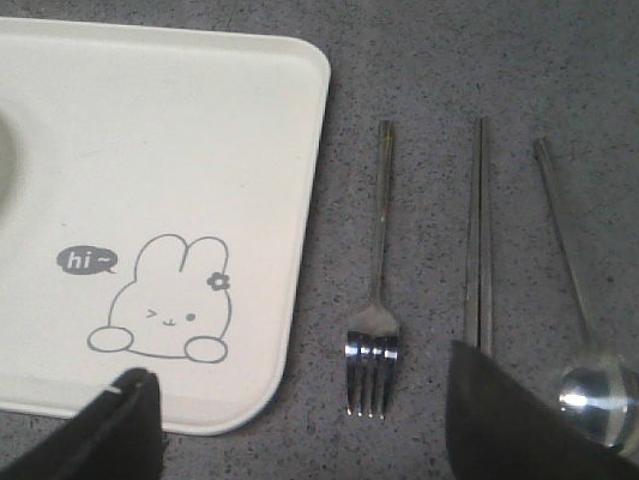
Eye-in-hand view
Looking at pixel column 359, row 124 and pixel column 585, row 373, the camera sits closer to pixel column 585, row 373.
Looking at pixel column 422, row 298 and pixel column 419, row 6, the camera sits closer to pixel column 422, row 298.
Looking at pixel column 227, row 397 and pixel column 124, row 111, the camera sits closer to pixel column 227, row 397.
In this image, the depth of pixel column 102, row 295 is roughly 29.3 centimetres.
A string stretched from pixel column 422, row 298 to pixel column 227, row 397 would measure 10.7 centimetres.
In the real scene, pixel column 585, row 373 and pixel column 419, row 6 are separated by 28.8 centimetres, point to point.
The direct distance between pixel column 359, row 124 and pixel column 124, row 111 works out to 14.8 centimetres.
